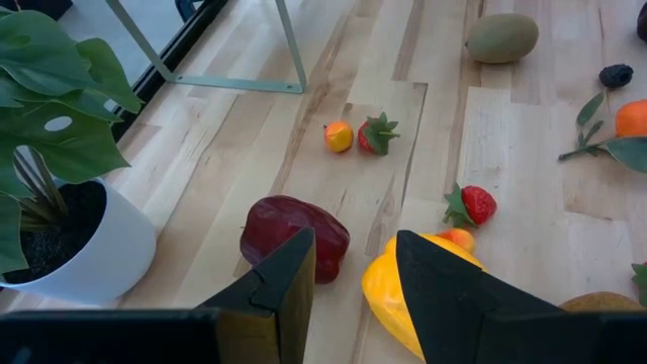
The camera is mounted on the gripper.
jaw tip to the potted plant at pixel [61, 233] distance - 25 centimetres
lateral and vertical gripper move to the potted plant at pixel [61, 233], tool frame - 21 centimetres left and 6 centimetres down
